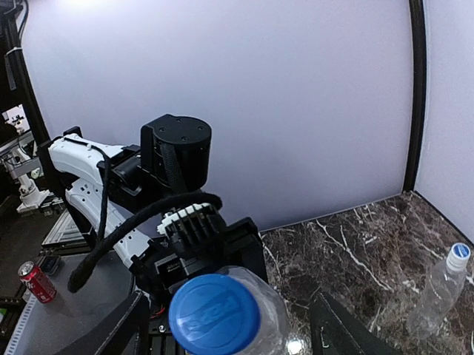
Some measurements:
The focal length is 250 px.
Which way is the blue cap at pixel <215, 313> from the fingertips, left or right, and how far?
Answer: 0.2 inches to the left
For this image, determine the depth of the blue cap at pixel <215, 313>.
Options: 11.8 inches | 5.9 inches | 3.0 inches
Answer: 3.0 inches
